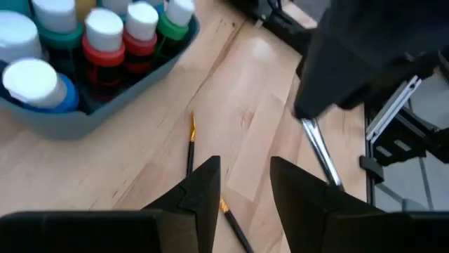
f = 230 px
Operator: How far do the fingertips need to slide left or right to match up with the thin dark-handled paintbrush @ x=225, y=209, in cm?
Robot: 1.2 cm to the left
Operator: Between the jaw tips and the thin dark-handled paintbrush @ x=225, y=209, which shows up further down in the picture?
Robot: the thin dark-handled paintbrush @ x=225, y=209
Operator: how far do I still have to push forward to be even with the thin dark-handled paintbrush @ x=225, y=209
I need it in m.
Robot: 0.116 m
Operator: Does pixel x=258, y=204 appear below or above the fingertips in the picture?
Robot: below
